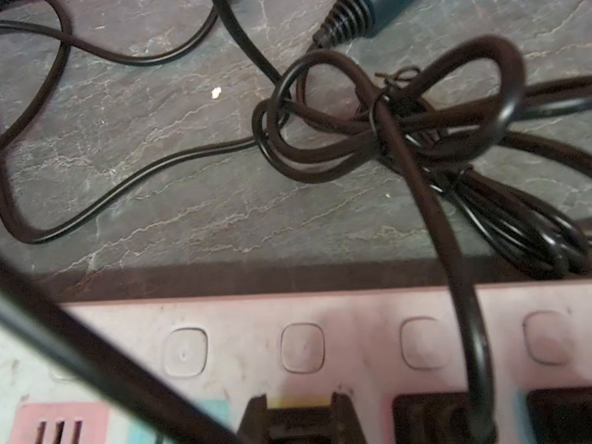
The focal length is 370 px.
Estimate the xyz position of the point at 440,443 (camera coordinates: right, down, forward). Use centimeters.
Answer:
(4.2, 5.9, 10.5)

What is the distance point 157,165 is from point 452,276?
160 millimetres

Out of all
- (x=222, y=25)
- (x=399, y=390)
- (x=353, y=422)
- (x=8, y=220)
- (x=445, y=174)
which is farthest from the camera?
(x=222, y=25)

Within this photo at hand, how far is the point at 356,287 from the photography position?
0.16m

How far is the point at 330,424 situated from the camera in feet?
0.27

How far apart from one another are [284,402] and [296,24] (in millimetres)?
194

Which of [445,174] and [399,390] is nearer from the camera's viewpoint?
[399,390]

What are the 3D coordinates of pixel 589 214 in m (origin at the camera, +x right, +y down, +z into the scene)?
(0.134, -0.003, 0.164)

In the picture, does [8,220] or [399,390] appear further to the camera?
[8,220]

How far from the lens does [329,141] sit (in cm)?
18.9

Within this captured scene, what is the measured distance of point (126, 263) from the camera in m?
0.18

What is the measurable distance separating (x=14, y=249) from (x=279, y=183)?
136mm

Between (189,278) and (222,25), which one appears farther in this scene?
(222,25)

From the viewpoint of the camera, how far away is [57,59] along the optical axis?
22.3 centimetres

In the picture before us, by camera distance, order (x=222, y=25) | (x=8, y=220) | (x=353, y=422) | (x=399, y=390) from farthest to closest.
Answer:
(x=222, y=25) → (x=8, y=220) → (x=399, y=390) → (x=353, y=422)

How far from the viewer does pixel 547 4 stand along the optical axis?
0.21 metres

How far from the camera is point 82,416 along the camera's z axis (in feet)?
0.42

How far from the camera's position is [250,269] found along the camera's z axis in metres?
0.17

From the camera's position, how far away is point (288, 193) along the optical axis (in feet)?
0.60

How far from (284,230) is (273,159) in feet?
0.12

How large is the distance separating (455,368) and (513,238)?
57 mm

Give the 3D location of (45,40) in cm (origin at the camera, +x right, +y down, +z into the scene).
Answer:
(-16.1, -10.9, 23.6)

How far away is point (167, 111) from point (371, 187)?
0.394ft
